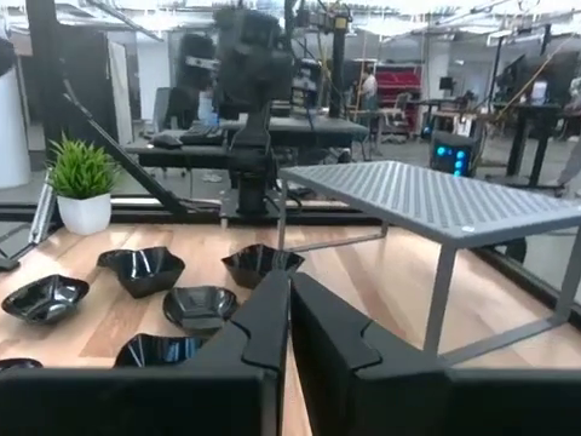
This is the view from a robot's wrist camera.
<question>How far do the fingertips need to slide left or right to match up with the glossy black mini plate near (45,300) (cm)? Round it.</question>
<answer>left 25cm</answer>
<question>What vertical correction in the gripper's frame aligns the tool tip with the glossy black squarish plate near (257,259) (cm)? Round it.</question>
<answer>down 20cm</answer>
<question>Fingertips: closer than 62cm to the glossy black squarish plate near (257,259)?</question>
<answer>yep</answer>
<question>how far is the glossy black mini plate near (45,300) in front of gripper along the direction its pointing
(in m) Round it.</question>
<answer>0.29m</answer>
